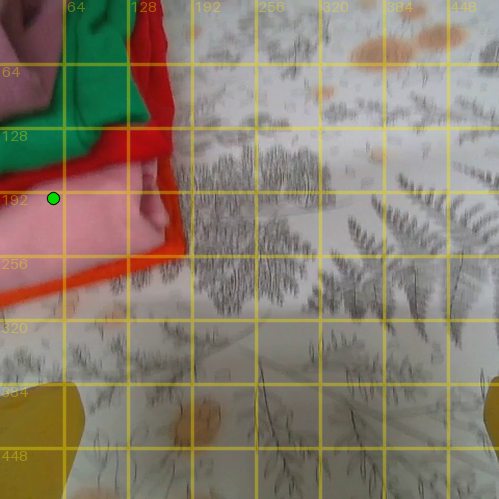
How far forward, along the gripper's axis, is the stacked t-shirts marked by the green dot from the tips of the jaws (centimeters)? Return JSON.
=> {"answer_cm": 9.5}
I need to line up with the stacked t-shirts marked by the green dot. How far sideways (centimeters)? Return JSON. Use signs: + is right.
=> {"right_cm": -9.7}
